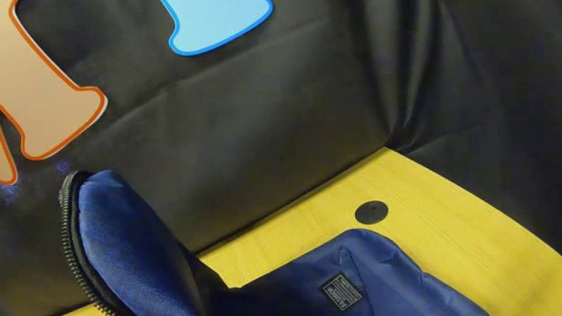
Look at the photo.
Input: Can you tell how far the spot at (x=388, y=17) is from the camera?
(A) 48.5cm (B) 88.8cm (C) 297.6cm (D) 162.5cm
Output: A
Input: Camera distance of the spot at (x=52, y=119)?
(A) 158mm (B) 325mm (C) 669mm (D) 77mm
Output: B
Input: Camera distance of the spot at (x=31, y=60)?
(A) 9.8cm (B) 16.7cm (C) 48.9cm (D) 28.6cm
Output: D
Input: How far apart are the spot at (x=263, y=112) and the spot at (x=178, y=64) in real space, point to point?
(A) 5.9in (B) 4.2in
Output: A
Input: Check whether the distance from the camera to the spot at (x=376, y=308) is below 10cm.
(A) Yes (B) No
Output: B
